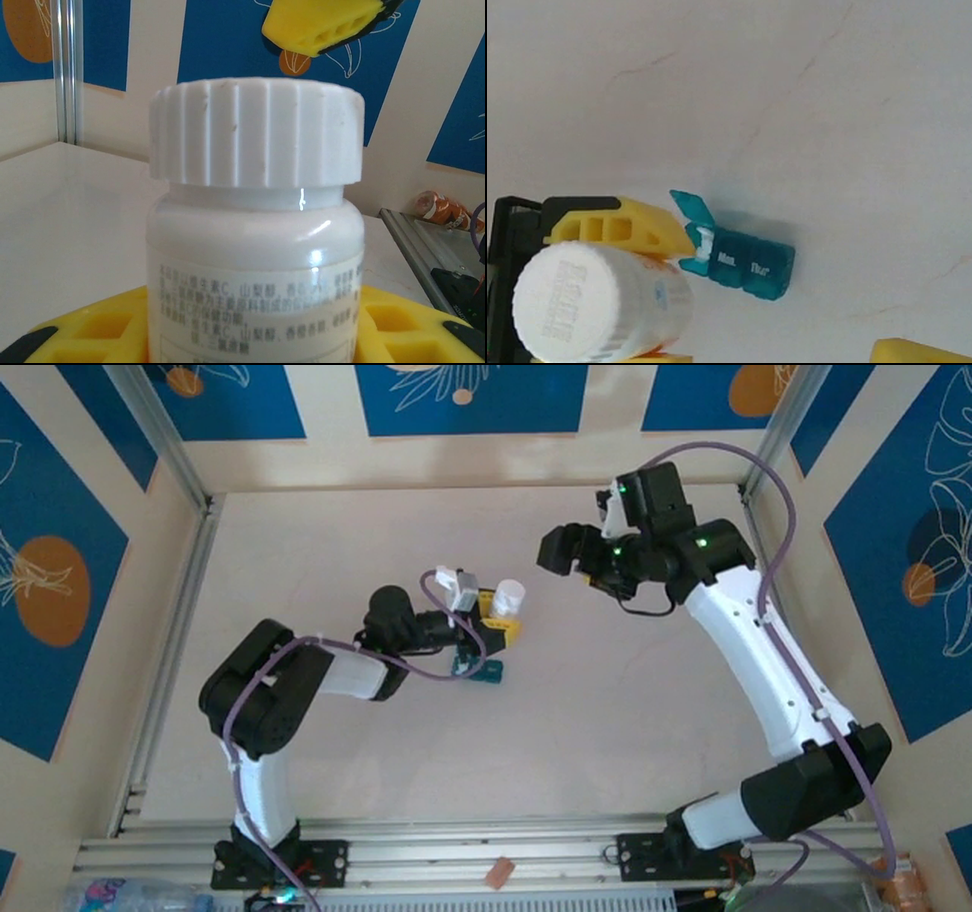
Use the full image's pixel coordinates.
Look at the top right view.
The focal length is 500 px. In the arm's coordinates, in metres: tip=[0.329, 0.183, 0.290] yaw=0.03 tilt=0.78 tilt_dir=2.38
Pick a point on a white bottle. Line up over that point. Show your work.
White bottle: pixel (594, 306)
Going straight down, the gripper lands at: (909, 255)
Error right in the picture ≈ -0.056 m
Error up in the picture ≈ -0.002 m
Picture right, in the arm's axes = (cos(yaw), sin(yaw)) = (cos(0.03), sin(0.03)) = (1.000, 0.030)
Picture up, in the arm's axes = (-sin(yaw), cos(yaw)) = (-0.030, 1.000)
Move = error right * picture right + error up * picture up = -0.056 * (1.000, 0.030) + (-0.002) * (-0.030, 1.000) = (-0.056, -0.004) m
New position = tip + move = (0.329, 0.183) + (-0.056, -0.004) = (0.273, 0.179) m
Distance to move = sqrt((-0.056)^2 + (-0.004)^2) = 0.056 m
Lined up before the move (within 0.02 m)? 0.056 >= 0.02, so no
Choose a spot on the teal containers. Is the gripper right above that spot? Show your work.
Teal containers: pixel (741, 258)
Going straight down, the gripper lands at: (909, 255)
Error right in the picture ≈ -0.110 m
Error up in the picture ≈ -0.006 m
Picture right, in the arm's axes = (cos(yaw), sin(yaw)) = (cos(0.03), sin(0.03)) = (1.000, 0.030)
Picture up, in the arm's axes = (-sin(yaw), cos(yaw)) = (-0.030, 1.000)
Move = error right * picture right + error up * picture up = -0.110 * (1.000, 0.030) + (-0.006) * (-0.030, 1.000) = (-0.110, -0.009) m
New position = tip + move = (0.329, 0.183) + (-0.110, -0.009) = (0.219, 0.174) m
Distance to move = sqrt((-0.110)^2 + (-0.009)^2) = 0.110 m
Lined up (within 0.02 m)? 0.110 >= 0.02, so no
